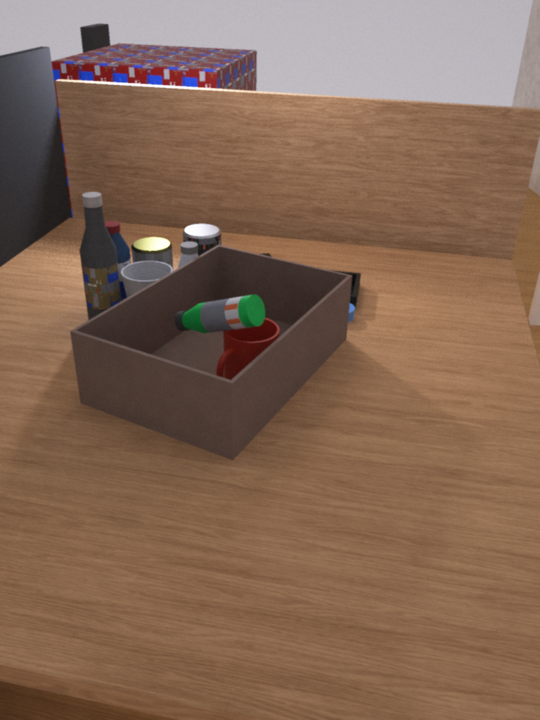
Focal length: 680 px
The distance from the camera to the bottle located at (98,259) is 1116 mm.
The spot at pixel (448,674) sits 627 mm from the camera.
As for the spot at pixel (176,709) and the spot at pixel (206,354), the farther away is the spot at pixel (206,354).
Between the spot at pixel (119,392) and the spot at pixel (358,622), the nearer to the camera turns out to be the spot at pixel (358,622).
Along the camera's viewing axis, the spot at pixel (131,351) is 886 mm out.
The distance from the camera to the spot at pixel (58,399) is 997 mm.
